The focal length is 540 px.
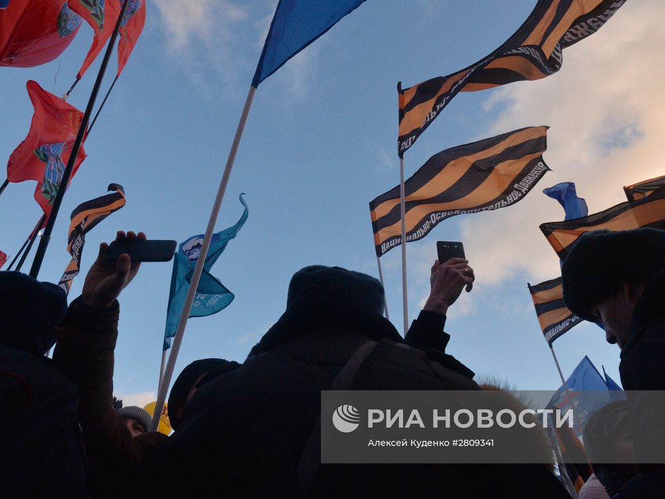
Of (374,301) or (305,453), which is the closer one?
(305,453)

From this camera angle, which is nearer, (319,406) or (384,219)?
(319,406)

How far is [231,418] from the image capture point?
56.0 inches

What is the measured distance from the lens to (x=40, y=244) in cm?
361

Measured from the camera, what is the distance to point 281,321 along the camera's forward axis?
5.73 ft

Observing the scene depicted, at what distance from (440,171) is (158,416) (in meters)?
6.60

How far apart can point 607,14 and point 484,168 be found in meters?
2.65

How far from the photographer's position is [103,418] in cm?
198

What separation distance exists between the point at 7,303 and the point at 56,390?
1.51 ft

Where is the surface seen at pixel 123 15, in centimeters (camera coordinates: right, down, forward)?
(-193, -216, 491)

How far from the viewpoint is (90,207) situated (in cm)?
597

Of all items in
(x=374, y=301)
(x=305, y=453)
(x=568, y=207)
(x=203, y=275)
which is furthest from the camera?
(x=568, y=207)

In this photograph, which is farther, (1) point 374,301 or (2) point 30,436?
(1) point 374,301

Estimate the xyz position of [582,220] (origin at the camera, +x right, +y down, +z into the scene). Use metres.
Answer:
(2.96, -0.35, 6.49)

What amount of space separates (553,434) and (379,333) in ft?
1.89

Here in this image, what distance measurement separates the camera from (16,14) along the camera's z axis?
7.98 m

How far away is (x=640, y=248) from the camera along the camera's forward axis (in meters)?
2.05

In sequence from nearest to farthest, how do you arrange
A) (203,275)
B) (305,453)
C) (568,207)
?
(305,453), (203,275), (568,207)

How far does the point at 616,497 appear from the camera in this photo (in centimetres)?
155

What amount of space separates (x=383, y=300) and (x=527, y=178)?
6.93 m

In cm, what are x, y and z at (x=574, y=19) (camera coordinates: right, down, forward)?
(295, -281, 662)

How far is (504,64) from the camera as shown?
697cm

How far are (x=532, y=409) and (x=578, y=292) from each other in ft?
2.71
